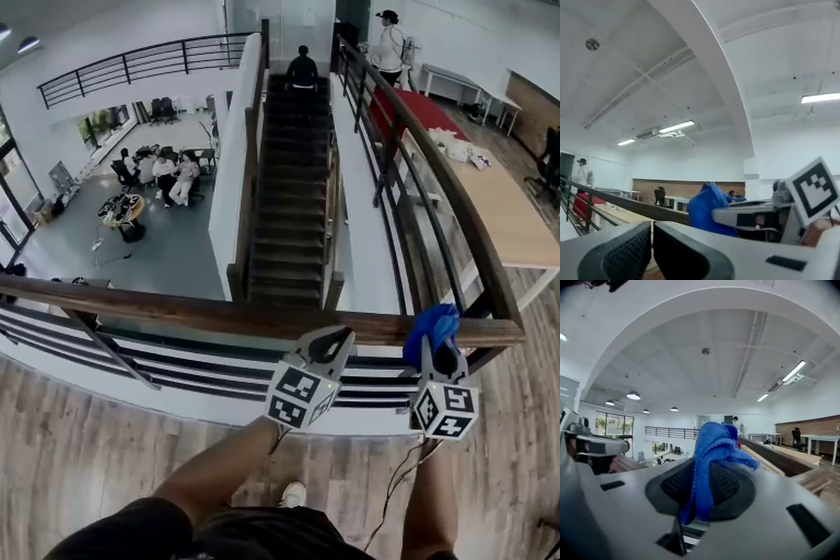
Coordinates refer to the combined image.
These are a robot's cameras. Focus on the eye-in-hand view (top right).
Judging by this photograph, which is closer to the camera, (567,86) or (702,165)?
(567,86)

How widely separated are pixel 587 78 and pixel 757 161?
5236 mm

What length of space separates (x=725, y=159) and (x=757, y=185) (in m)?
1.287

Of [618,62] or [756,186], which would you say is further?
[756,186]

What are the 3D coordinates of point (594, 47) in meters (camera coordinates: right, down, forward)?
(-1.274, -1.364, 1.161)

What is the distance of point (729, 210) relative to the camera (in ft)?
0.666

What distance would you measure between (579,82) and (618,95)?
48.44 inches

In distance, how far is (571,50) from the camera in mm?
1514

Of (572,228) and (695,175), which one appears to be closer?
(572,228)

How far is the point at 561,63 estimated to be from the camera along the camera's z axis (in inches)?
63.89

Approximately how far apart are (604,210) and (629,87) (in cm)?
288.3

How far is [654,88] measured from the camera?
119.30 inches

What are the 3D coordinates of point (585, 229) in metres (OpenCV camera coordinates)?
(-1.321, 1.128, 0.889)

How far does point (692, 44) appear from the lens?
96.2 centimetres

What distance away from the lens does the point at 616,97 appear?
9.400 feet

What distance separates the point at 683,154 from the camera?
200.96 inches

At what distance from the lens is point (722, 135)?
187.17 inches
